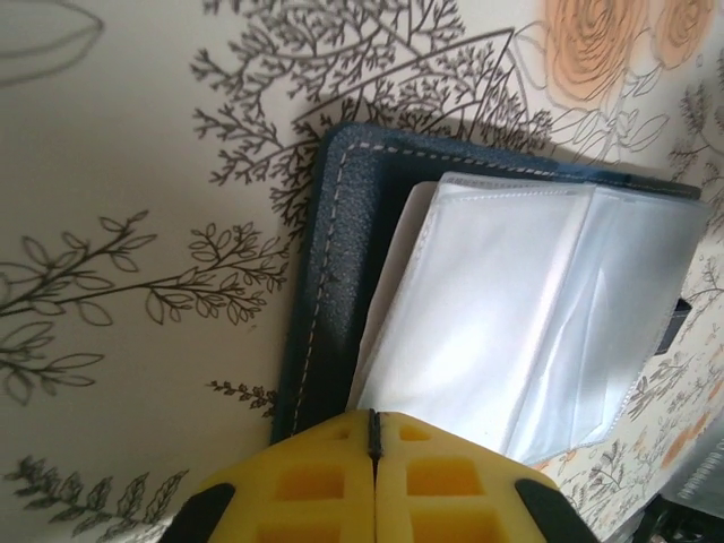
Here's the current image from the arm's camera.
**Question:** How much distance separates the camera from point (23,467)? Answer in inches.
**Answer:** 2.5 in

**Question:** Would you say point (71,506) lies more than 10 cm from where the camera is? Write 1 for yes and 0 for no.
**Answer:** 0

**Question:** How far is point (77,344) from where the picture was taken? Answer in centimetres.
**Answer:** 6.2 cm

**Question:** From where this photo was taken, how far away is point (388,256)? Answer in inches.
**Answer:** 3.1 in

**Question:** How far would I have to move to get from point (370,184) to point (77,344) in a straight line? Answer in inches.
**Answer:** 2.0 in

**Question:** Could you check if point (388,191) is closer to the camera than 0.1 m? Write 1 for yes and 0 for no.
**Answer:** 1

